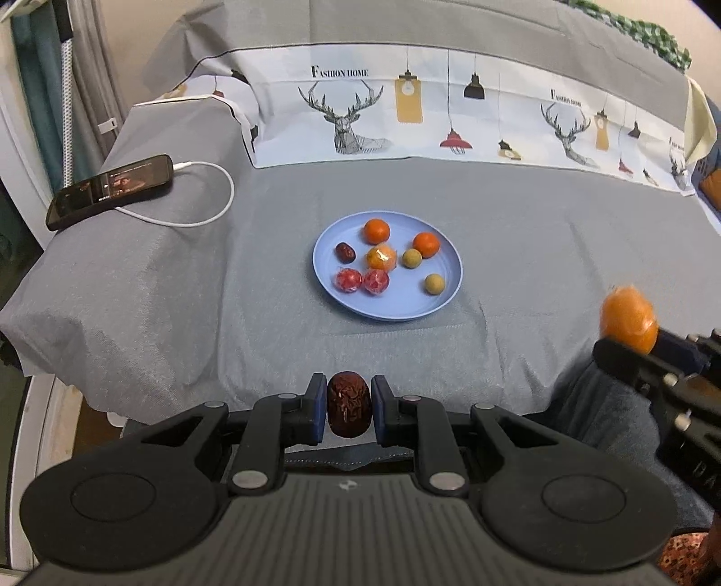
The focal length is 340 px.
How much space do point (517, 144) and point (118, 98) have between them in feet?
3.81

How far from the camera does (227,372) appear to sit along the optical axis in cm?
35.9

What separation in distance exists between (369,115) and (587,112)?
0.65m

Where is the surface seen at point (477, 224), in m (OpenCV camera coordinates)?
(0.213, -0.129, 0.528)

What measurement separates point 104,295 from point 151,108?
1.351ft

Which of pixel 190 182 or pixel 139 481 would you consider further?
pixel 190 182

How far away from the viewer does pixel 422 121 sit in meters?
0.68

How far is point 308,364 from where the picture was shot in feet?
1.21

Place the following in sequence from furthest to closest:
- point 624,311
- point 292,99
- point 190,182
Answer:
point 292,99
point 190,182
point 624,311

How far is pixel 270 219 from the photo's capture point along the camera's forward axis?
1.699ft

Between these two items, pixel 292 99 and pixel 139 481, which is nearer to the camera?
pixel 139 481

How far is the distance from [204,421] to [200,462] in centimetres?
1.8

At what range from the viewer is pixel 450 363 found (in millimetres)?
374

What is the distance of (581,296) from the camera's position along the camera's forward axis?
17.06 inches

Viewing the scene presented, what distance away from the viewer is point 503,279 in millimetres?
451

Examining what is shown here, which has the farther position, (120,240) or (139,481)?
(120,240)

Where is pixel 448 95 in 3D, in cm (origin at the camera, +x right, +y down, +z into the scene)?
(22.8, -48.3, 66.1)

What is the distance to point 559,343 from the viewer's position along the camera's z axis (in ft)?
1.27

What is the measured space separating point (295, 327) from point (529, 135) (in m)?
0.77

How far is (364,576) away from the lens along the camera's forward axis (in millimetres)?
37

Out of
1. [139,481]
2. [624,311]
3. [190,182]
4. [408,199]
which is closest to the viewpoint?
[139,481]

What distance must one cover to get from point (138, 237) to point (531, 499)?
1.138 feet

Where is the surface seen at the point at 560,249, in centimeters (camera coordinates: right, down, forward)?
(36.6, -9.0, 50.0)
